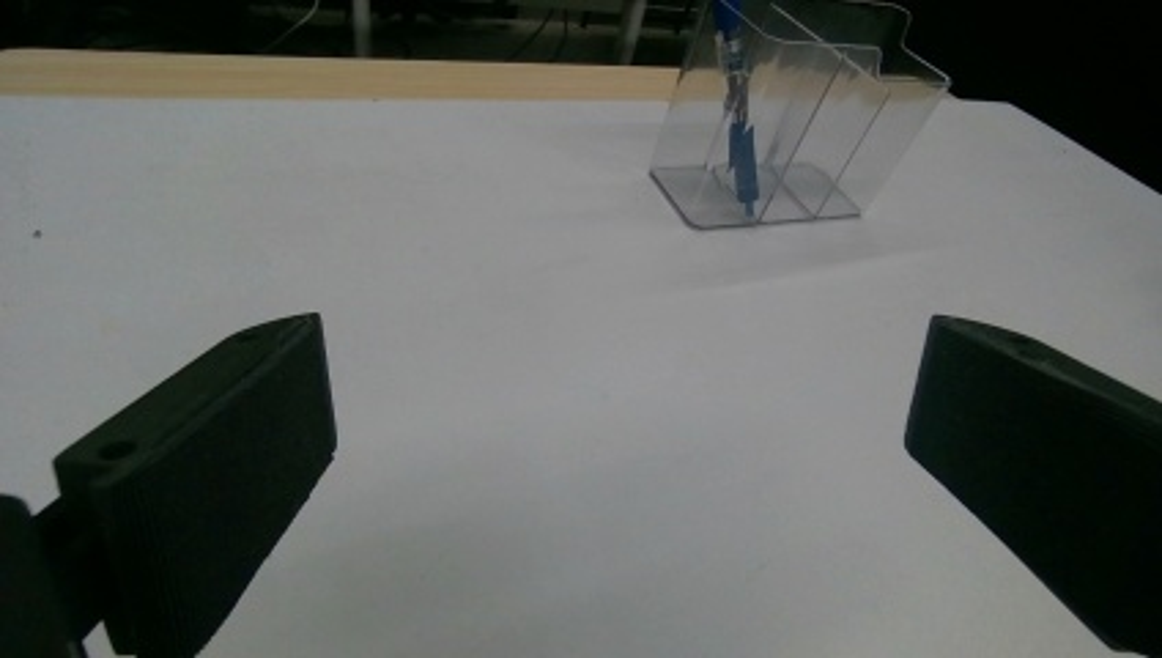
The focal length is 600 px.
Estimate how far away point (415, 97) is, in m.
0.395
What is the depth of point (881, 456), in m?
0.236
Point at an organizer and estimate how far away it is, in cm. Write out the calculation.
Location: (807, 124)
Endpoints: (664, 115), (930, 115)
Apparent size = 930 - 664 = 266 px
True size ≈ 14.0 cm
Depth = focal length * true size / apparent size = 600 * 14.0 / 266 = 31.6 cm
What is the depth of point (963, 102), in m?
0.555
